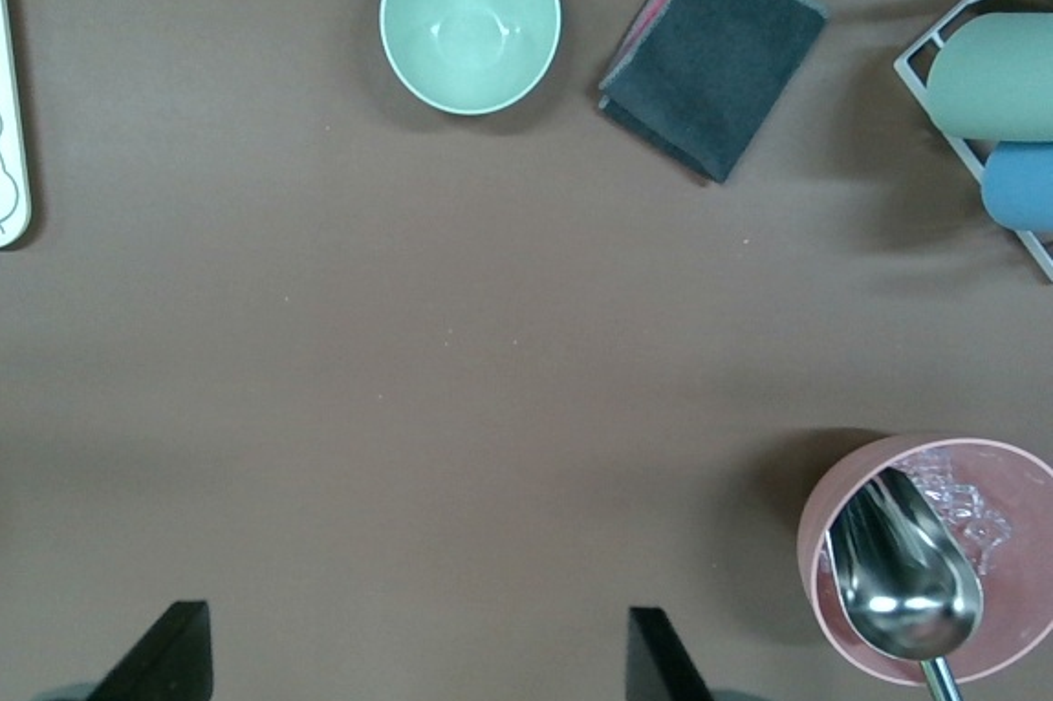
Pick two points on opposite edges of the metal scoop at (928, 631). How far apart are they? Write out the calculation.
True size: about 7.8 cm
Edge pixels: (894, 656), (982, 593)
Size in pixels = sqrt((982 - 894)^2 + (656 - 593)^2) = 108 px
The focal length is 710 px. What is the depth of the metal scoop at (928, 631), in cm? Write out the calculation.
Depth = focal length * true size / size in pixels = 710 * 7.8 / 108 = 51.3 cm
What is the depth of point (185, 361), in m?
0.570
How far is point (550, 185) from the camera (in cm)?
53.9
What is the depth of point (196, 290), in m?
0.557
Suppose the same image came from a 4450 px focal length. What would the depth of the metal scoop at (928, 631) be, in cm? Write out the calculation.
Depth = focal length * true size / size in pixels = 4450 * 7.8 / 108 = 321.4 cm
